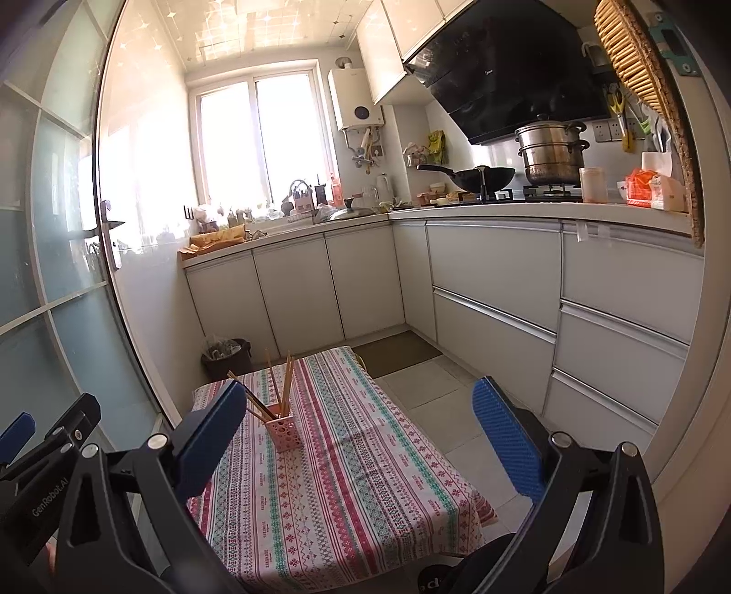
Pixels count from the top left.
> Is the wok at (474,177) less than 600 mm away from where the picture was taken?
no
> does the holder at (283,432) exceed 400 mm in distance from the camera
yes
> Let me know the depth of the point at (147,305). Answer in millimeters. Just the number.
808
> Find the distance between the point at (146,246) and the camera. Answer in millimeters. Just the number.
871
> For this image, is the point at (451,386) less than 800 mm away from the camera?
no
> How far is the point at (176,246) from where the picture was taken? Answer in millimeters. Just the number.
1221
